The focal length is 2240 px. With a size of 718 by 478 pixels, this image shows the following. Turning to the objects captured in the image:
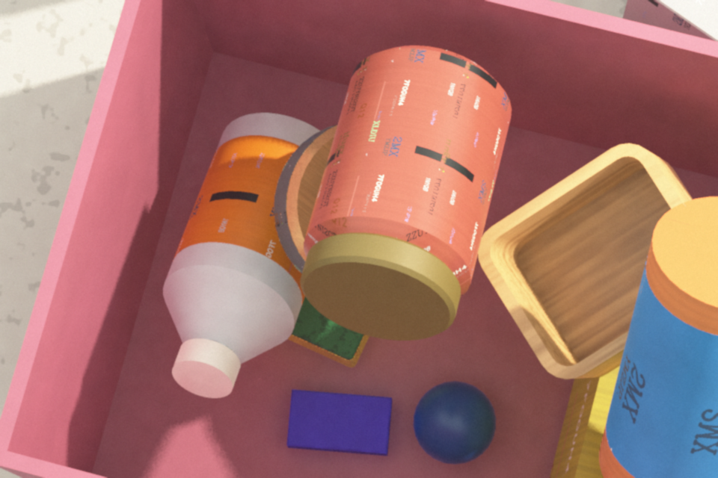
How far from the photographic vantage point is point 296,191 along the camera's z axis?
1.04 meters

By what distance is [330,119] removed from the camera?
3.968 feet

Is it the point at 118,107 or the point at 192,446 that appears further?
the point at 192,446

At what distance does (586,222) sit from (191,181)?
23.9 cm

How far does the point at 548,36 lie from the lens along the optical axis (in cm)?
102.2

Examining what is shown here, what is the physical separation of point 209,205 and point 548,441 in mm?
227

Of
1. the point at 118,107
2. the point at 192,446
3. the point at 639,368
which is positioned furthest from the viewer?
the point at 192,446

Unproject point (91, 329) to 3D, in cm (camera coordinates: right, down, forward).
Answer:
(-12.9, 4.4, 108.0)

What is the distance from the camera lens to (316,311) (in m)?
1.15

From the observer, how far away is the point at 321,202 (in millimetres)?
976

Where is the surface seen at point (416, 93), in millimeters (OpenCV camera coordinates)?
(25, -64, 982)

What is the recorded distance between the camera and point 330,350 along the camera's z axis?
1.15 metres

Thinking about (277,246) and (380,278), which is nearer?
(380,278)

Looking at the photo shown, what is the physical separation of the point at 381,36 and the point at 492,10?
10.4 cm

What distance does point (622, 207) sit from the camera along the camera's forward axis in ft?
3.52

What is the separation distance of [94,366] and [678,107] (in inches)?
12.35

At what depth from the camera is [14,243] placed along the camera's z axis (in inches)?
47.50
